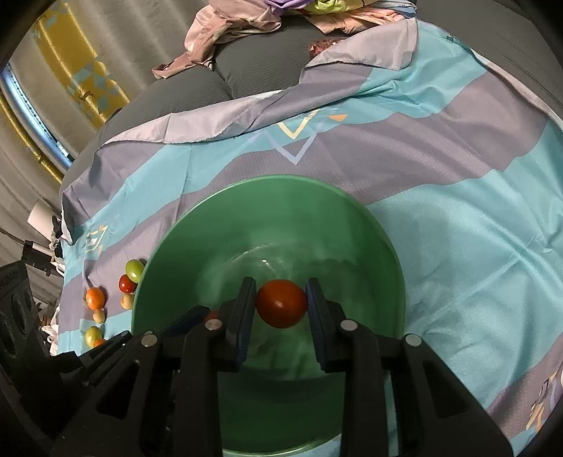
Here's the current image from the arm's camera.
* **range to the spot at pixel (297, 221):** 19 centimetres
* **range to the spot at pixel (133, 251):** 29 centimetres
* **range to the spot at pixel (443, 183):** 20 centimetres
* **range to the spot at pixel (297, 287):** 12 centimetres
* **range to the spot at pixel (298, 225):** 19 centimetres
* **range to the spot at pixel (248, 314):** 9 centimetres
